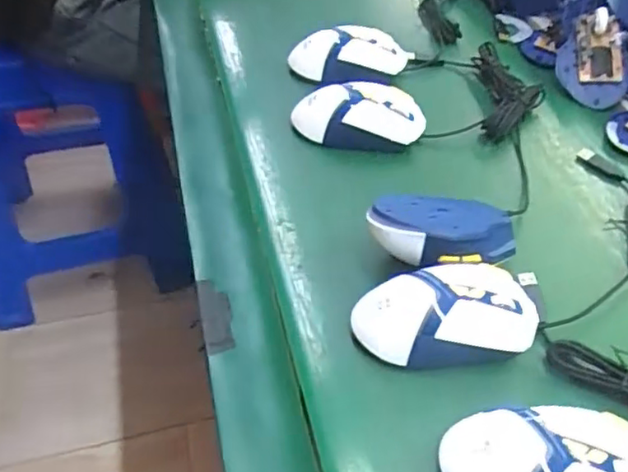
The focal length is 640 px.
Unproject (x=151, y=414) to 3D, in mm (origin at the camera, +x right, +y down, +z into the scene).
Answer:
(-304, 338, 1260)

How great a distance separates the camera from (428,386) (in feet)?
1.37

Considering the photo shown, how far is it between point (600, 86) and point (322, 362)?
485 mm

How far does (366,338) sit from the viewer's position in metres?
0.43

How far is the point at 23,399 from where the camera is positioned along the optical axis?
1340 mm

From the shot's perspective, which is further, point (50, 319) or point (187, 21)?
point (50, 319)

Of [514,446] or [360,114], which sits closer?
[514,446]

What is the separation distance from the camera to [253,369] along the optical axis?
16.62 inches

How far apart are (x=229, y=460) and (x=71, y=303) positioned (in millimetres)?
1190

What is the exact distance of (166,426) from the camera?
1.23 meters

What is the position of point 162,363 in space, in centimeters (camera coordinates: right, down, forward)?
(-30.6, 26.0, 135.3)

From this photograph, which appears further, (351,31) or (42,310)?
(42,310)

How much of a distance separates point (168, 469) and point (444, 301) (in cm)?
91.8

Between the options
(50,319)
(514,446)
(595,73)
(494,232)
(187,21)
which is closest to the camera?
(514,446)

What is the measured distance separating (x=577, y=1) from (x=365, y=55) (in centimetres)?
30.1

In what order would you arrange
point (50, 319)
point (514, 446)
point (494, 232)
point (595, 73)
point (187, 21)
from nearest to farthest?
1. point (514, 446)
2. point (494, 232)
3. point (595, 73)
4. point (187, 21)
5. point (50, 319)

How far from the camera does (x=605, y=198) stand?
0.57 m

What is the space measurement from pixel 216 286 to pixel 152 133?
1191mm

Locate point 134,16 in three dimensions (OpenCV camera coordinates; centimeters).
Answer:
(-28.9, -35.8, 105.2)

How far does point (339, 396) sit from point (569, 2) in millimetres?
634

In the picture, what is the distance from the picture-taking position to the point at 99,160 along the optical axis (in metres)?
1.69

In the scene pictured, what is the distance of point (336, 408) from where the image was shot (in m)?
0.41

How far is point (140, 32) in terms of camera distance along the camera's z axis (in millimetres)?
1082
